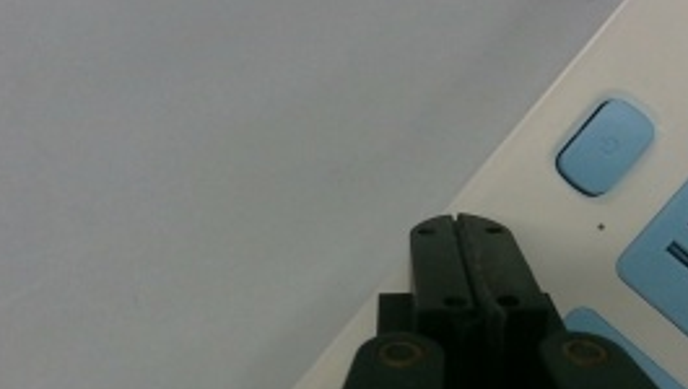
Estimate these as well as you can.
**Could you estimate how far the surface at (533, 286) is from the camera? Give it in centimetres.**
7.5 centimetres

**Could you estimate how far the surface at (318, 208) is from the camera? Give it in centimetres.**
14.8 centimetres

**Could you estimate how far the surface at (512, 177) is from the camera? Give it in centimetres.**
10.7 centimetres

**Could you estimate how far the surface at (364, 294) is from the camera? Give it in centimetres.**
14.3 centimetres

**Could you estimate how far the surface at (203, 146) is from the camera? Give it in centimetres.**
15.6 centimetres

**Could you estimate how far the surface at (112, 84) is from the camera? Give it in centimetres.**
16.4 centimetres

